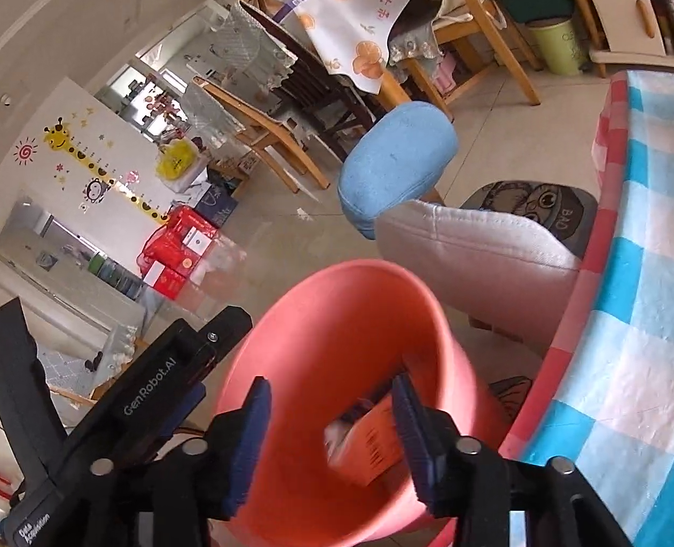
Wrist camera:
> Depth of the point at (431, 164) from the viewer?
~49.4 cm.
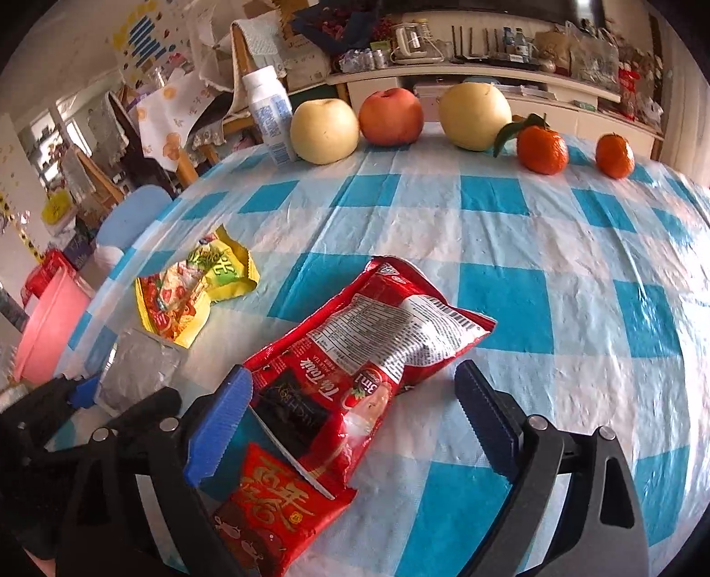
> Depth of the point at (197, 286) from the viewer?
~16.8 cm.
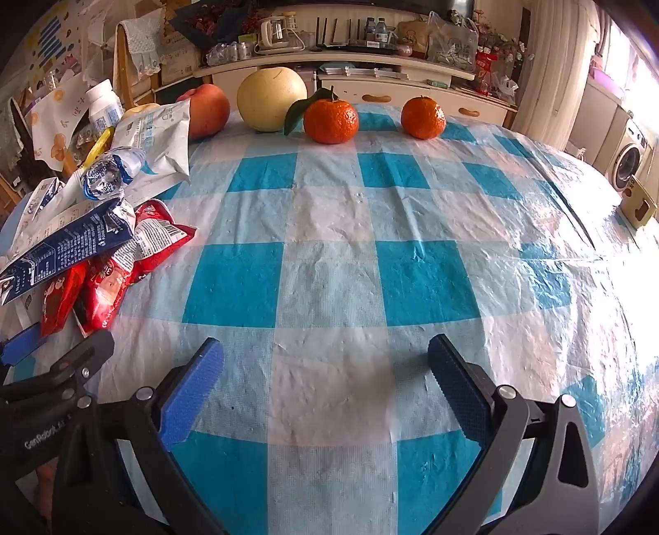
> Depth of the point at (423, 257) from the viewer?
~14.7 cm.
